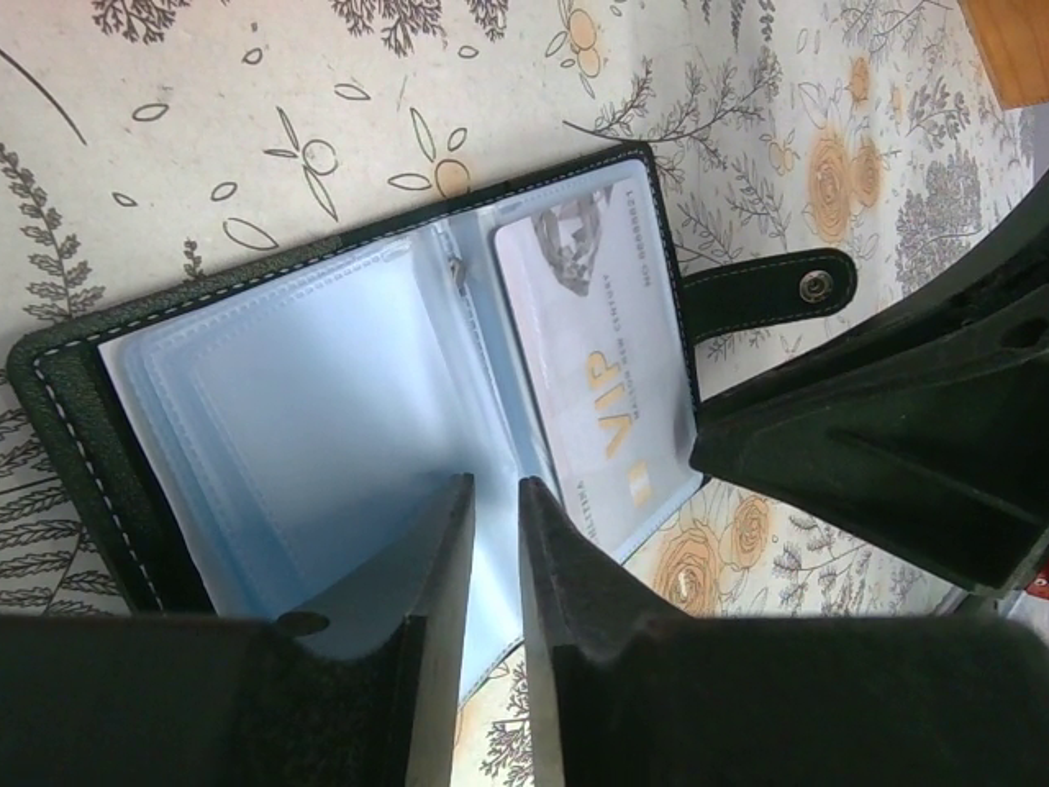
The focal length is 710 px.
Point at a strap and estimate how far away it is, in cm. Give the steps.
Location: (785, 287)
Edges: (761, 258), (775, 323)
Apparent size = sqrt((775 - 761)^2 + (323 - 258)^2) = 66 px
Physical size: about 2.0 cm
Depth = focal length * physical size / apparent size = 710 * 2.0 / 66 = 21.5 cm
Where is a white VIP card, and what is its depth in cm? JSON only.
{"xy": [582, 263], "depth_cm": 16.4}
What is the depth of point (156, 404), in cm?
10.3
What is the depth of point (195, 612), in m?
0.107
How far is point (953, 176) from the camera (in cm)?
39.3
